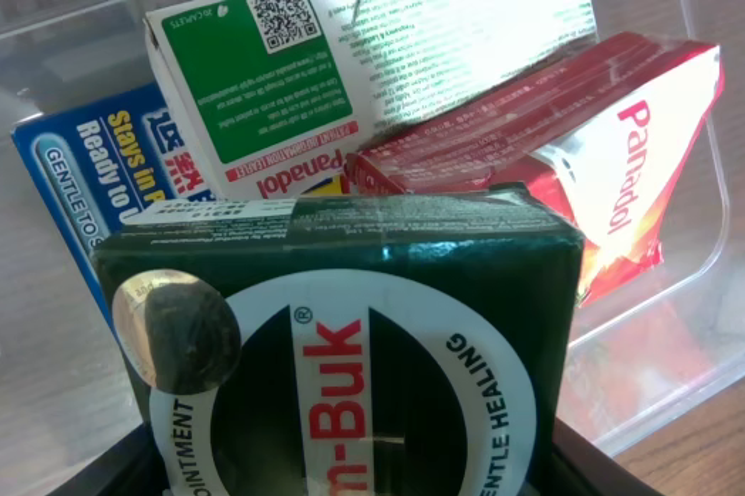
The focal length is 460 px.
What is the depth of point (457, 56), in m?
0.117
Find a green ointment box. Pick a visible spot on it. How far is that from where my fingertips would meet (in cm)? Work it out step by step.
Where the fingertips would meet: at (333, 420), depth ≈ 9.5 cm
Green ointment box: at (397, 299), depth ≈ 5.7 cm
Forward = object depth - fingertip depth = 5.7 - 9.5 = -3.8 cm
Right of the fingertips ≈ 0.8 cm
Down from the fingertips ≈ -2.9 cm
Distance = sqrt(forward^2 + right^2 + down^2) = sqrt((-3.8)^2 + 0.8^2 + (-2.9)^2) = 4.8 cm
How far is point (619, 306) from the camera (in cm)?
21.8
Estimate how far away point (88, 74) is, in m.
0.152
